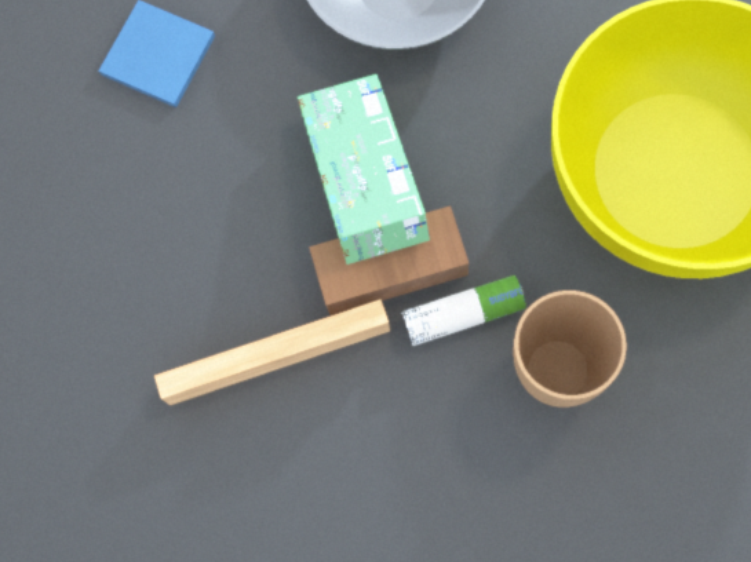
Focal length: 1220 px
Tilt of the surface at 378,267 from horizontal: 0°
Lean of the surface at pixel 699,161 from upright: 90°
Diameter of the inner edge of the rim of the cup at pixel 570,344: 5 cm
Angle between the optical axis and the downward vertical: 15°
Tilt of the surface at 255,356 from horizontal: 0°
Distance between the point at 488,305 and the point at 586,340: 6 cm
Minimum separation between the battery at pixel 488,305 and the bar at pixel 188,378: 1 cm
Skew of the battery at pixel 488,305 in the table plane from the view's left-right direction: 18°
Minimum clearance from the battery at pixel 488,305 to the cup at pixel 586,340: 2 cm
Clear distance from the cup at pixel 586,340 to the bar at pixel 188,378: 8 cm
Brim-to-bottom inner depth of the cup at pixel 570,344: 7 cm
